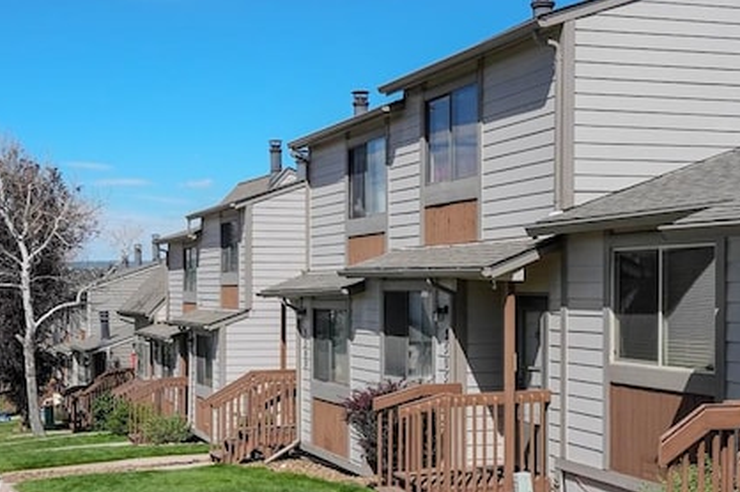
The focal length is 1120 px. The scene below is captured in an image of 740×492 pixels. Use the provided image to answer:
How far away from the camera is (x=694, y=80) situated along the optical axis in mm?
13202

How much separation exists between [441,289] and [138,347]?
26804 mm

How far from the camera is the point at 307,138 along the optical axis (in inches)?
871

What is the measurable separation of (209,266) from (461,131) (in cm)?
1532

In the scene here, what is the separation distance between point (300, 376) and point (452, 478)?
9042 mm

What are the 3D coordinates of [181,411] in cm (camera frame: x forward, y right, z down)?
(3123, -522, 459)

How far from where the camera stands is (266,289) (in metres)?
24.4

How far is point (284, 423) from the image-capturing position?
73.8ft

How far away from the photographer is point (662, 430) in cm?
1144

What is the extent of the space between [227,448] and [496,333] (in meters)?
8.45

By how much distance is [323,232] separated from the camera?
2236cm

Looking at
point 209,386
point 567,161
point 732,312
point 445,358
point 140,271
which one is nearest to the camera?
point 732,312

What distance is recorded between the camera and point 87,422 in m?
36.8

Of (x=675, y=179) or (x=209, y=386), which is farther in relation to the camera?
(x=209, y=386)

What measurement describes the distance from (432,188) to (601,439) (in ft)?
18.0

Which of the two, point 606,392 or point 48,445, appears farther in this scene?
point 48,445

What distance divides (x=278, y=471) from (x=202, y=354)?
9980 mm

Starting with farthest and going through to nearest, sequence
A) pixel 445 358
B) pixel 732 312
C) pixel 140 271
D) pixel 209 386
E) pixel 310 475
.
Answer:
pixel 140 271 > pixel 209 386 > pixel 310 475 > pixel 445 358 > pixel 732 312

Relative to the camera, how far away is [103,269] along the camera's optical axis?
54266 mm

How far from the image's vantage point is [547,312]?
538 inches

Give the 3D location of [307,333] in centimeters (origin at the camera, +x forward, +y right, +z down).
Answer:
(2186, -122, 171)

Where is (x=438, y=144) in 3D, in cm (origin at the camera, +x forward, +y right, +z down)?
(1663, 101, -151)

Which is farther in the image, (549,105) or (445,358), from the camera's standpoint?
(445,358)
